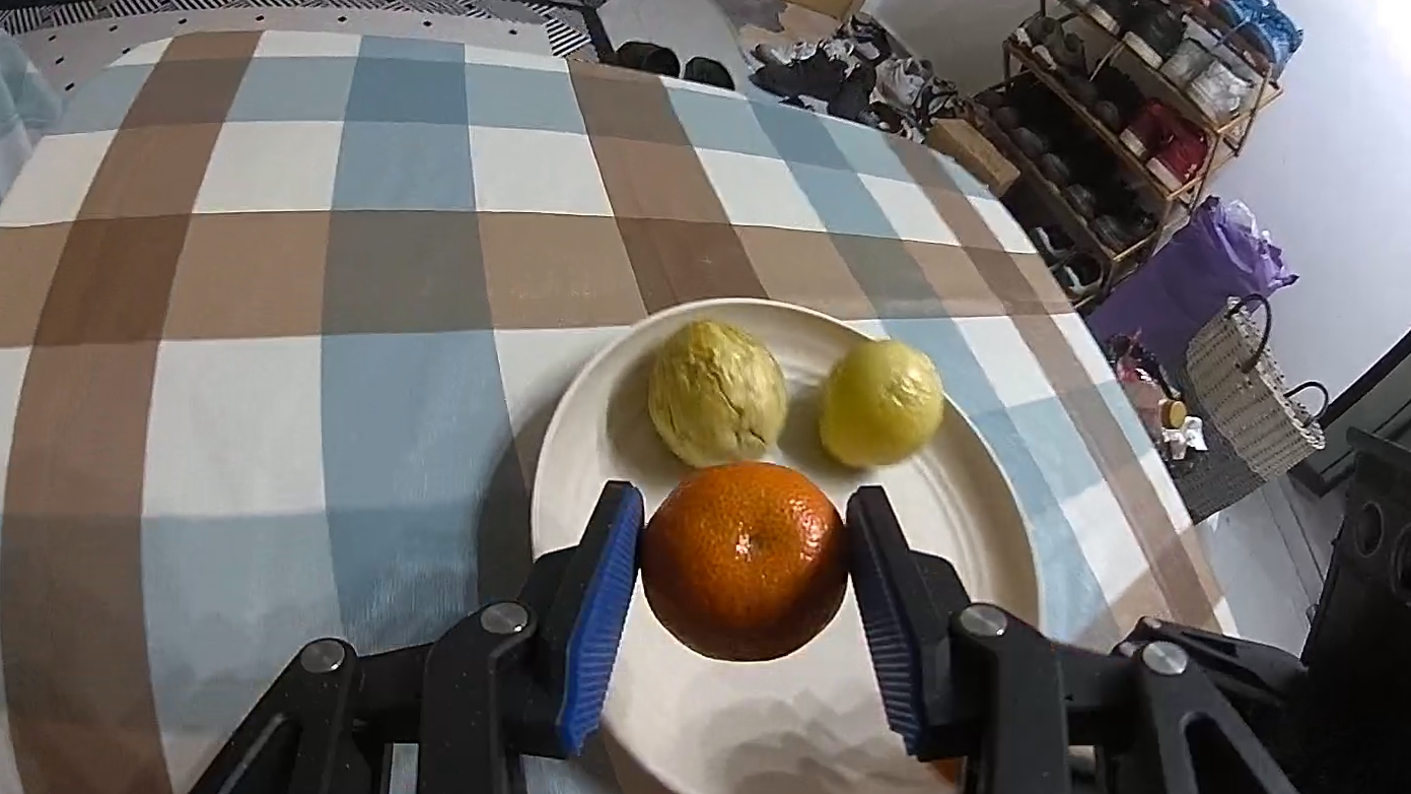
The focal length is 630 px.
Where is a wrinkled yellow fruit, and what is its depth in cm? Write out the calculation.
Pixel: (880, 400)
Edge pixels: (881, 340), (881, 465)
Size in the image = 465 - 340 = 125 px
Actual size ≈ 4.7 cm
Depth = focal length * actual size / size in the image = 630 * 4.7 / 125 = 23.7 cm
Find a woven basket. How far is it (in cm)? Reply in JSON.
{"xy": [1236, 377], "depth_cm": 84.0}
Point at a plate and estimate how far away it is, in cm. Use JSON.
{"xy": [785, 748], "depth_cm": 16.3}
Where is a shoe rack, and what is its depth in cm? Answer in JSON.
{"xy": [1224, 139], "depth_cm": 115.0}
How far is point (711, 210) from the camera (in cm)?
32.1
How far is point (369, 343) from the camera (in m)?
0.189
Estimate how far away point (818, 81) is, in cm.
157.6
